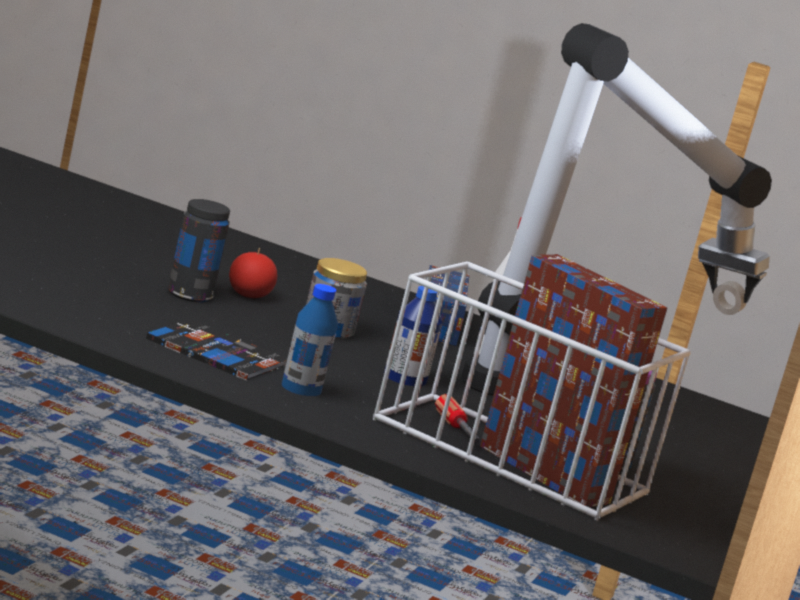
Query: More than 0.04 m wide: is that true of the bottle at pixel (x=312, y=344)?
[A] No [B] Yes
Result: B
